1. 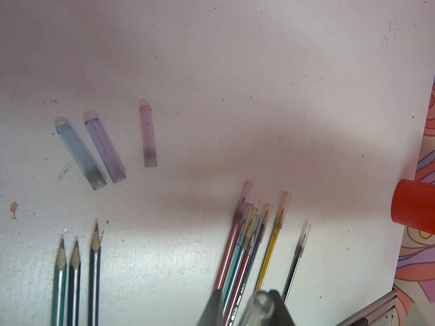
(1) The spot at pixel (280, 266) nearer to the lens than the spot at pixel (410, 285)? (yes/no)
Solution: Yes
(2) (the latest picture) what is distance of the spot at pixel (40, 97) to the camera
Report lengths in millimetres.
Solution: 170
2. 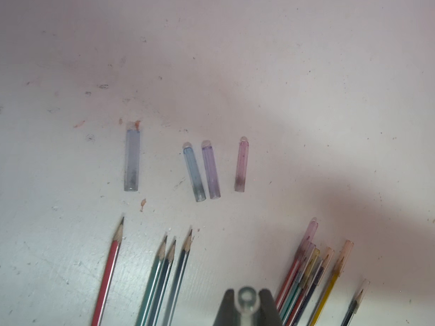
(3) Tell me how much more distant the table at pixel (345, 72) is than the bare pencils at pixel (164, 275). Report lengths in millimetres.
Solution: 50
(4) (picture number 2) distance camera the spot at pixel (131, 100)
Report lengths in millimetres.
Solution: 203
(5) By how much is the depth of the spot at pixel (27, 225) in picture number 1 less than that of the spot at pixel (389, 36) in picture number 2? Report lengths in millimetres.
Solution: 118
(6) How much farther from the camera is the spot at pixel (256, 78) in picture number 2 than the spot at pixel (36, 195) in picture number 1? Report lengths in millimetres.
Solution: 61
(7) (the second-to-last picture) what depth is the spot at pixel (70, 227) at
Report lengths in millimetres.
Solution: 188
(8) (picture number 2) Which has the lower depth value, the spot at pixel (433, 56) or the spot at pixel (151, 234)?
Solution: spot at pixel (151, 234)
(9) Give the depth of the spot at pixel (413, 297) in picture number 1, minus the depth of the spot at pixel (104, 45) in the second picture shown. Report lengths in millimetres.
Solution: 390
